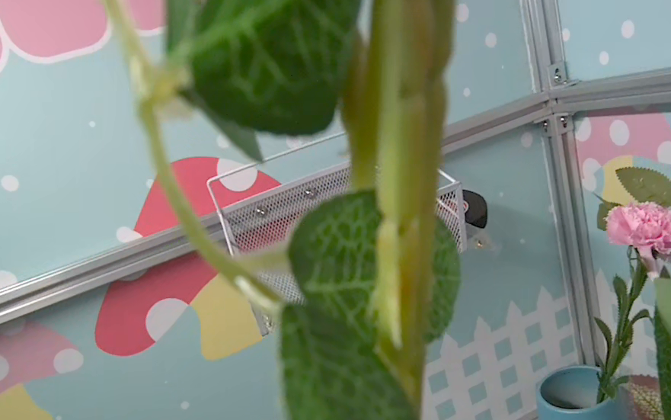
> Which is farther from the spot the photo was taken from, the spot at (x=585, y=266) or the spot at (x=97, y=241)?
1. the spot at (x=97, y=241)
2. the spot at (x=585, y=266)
2
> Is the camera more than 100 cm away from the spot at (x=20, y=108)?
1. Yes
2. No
2
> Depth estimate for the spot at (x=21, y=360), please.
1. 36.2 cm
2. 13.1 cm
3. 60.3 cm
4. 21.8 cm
3
